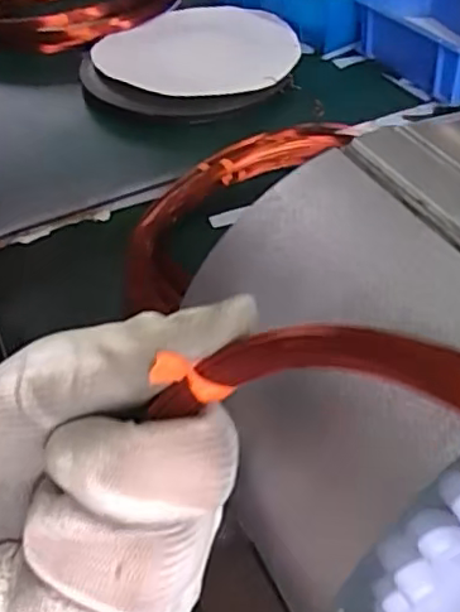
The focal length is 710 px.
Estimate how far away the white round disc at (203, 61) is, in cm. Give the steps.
Edges: (82, 61), (300, 61)
Real size: about 20.5 cm
Apparent size = 300 - 82 = 218 px
Depth = focal length * real size / apparent size = 710 * 20.5 / 218 = 66.8 cm
